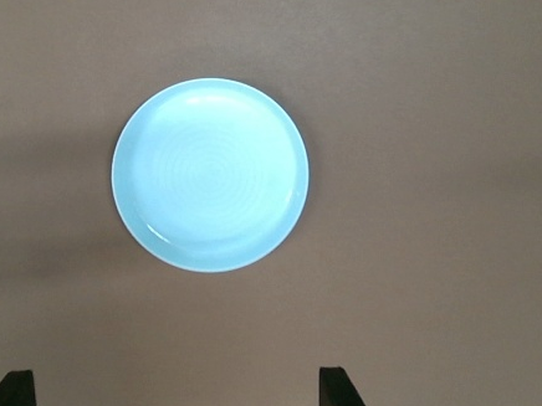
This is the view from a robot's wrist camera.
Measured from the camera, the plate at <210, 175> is 46.9 centimeters away.
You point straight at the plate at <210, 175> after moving 1.5 centimeters to the right and 5.1 centimeters up.
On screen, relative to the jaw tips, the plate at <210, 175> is higher.
